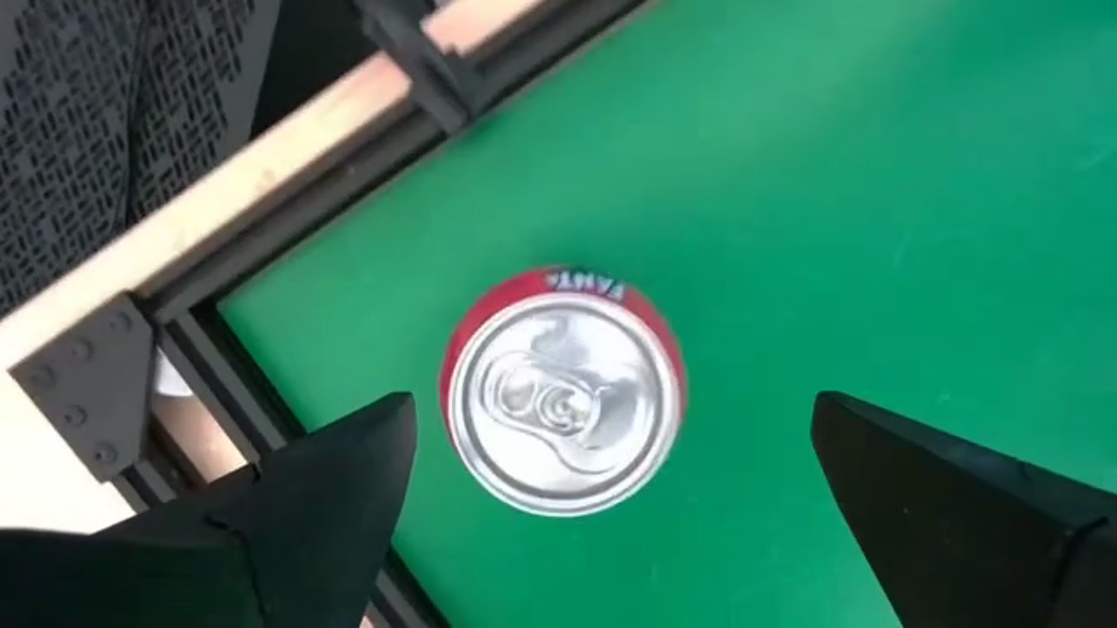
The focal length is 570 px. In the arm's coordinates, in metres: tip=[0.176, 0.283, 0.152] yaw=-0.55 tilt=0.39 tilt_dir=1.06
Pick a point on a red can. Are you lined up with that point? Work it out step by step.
Red can: pixel (564, 393)
Going straight down, the gripper lands at: (609, 406)
Offset right in the picture ≈ -0.011 m
Offset up in the picture ≈ 0.003 m
Picture right, in the arm's axes = (cos(yaw), sin(yaw)) = (cos(-0.55), sin(-0.55)) = (0.853, -0.523)
Picture up, in the arm's axes = (-sin(yaw), cos(yaw)) = (0.523, 0.853)
Move = offset right × picture right + offset up × picture up = -0.011 × (0.853, -0.523) + 0.003 × (0.523, 0.853) = (-0.008, 0.008) m
Goal = tip + move = (0.176, 0.283) + (-0.008, 0.008) = (0.168, 0.291) m
Distance to move = √((-0.008)² + 0.008²) = 0.011 m
Lined up (within 0.02 m)? 0.011 < 0.02, so yes
